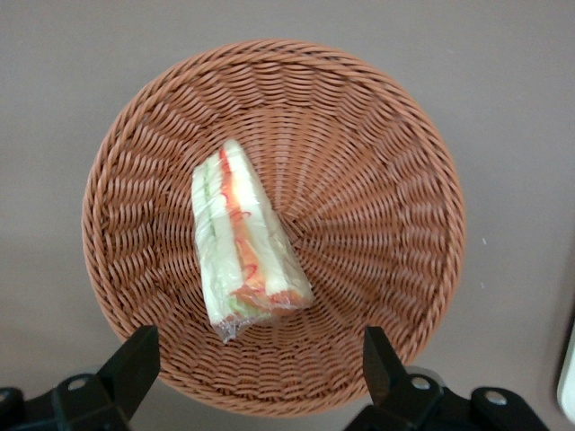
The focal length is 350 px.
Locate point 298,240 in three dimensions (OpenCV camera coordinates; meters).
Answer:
(0.008, 0.018, 0.310)

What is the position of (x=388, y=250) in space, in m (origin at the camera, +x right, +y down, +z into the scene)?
(0.086, 0.026, 0.305)

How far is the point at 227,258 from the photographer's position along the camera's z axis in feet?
0.655

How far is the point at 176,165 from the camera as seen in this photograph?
297 millimetres

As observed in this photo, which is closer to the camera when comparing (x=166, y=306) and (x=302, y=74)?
(x=302, y=74)

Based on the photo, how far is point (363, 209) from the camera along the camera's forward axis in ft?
0.986

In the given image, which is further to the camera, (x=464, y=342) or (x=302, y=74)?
(x=464, y=342)

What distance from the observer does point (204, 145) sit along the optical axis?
295 millimetres

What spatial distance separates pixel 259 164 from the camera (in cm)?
29.9

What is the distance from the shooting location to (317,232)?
30.8 centimetres

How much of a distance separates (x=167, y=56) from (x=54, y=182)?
0.498 feet

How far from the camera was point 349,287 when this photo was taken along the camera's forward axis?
1.026 ft

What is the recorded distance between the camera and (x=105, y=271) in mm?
267

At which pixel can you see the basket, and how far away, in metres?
[378, 179], 0.297 metres

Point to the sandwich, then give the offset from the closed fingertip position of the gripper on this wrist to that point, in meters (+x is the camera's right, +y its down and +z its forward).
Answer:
(245,242), offset (-0.014, -0.039, 0.043)

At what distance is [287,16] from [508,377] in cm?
39.4

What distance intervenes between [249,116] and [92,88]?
0.459 ft

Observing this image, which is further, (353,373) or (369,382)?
(353,373)

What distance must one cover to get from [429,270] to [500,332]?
12.8 cm
